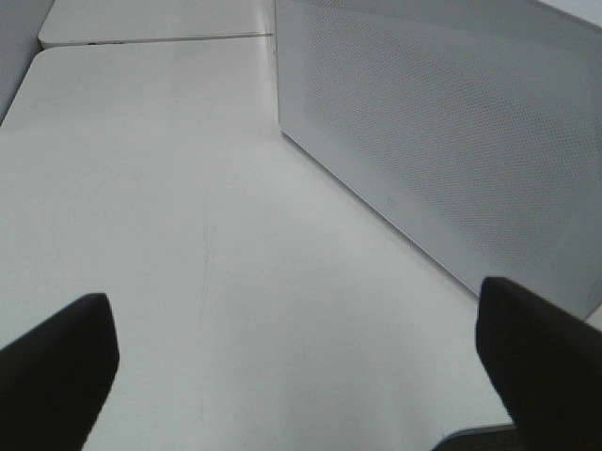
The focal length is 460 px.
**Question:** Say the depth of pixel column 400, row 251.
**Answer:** 449 mm

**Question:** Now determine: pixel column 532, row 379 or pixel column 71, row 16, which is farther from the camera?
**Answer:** pixel column 71, row 16

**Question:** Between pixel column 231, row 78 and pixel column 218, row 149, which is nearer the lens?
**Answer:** pixel column 218, row 149

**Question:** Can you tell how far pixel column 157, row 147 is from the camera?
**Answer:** 557 mm

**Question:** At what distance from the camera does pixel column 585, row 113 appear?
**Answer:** 257 mm

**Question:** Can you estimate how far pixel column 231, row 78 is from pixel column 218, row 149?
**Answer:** 149 mm

